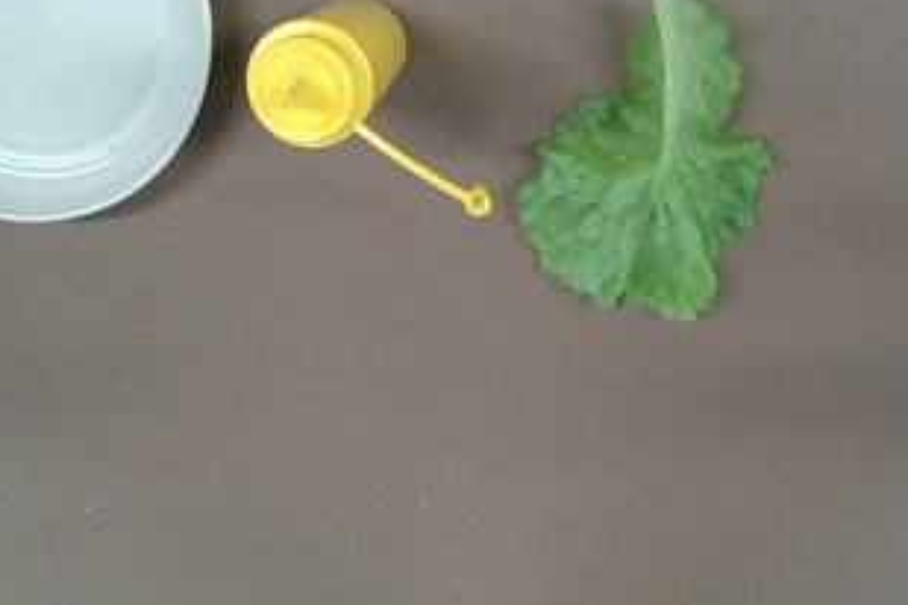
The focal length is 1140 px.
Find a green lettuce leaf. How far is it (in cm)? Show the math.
Position in the image: (642, 195)
Edges: (579, 292), (739, 59)
Size in pixels = sqrt((739 - 579)^2 + (292 - 59)^2) = 283 px
Physical size: about 13.9 cm
Distance = focal length * physical size / size in pixels = 1140 * 13.9 / 283 = 56.0 cm
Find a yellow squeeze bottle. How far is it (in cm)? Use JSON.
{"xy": [327, 63], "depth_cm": 41.0}
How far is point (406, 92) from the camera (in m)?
0.56
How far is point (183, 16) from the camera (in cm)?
54.1
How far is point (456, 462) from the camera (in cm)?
63.2
